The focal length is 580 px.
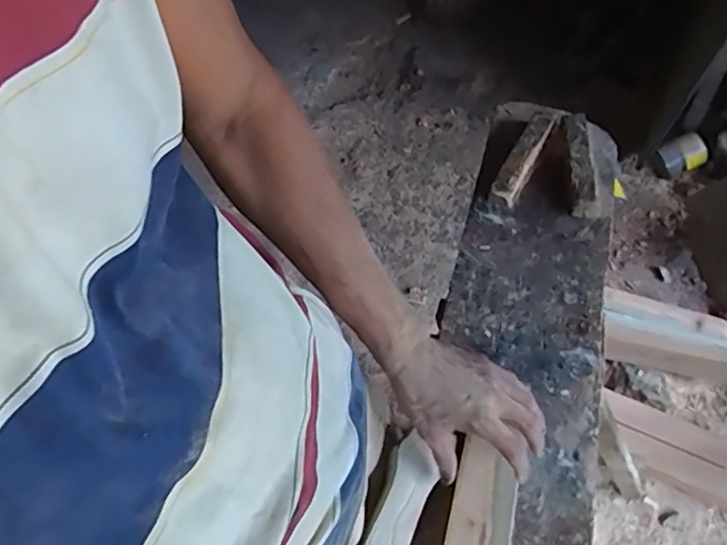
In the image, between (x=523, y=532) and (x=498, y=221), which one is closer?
(x=523, y=532)

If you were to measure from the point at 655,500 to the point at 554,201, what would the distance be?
30.29 inches

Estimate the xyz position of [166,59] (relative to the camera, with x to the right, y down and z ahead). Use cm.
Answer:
(-9.0, -9.8, 27.3)

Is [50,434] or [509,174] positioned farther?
[509,174]

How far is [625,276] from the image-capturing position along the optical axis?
1494mm

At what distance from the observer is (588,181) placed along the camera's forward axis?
842 millimetres

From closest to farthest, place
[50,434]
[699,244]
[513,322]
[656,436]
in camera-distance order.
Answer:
[50,434], [513,322], [656,436], [699,244]

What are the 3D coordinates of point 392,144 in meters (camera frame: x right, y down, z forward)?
(0.098, -0.415, 1.873)

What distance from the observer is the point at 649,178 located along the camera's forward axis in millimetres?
1636

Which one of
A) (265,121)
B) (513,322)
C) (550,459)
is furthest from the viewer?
(513,322)

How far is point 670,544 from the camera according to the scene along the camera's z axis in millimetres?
1182

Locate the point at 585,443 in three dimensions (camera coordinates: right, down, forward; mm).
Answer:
(258, 198, 663)

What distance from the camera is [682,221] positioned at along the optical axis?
1.584 m

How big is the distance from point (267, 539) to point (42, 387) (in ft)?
0.481

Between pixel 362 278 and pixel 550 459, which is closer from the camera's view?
pixel 362 278

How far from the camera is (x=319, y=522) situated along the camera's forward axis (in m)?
0.431

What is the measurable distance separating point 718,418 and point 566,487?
2.903 ft

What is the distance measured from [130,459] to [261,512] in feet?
0.309

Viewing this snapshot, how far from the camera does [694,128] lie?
65.44 inches

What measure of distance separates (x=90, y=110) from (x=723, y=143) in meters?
1.778

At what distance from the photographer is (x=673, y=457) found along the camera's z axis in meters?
1.208

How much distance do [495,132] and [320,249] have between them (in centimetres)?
58.3

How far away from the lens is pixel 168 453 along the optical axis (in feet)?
0.875
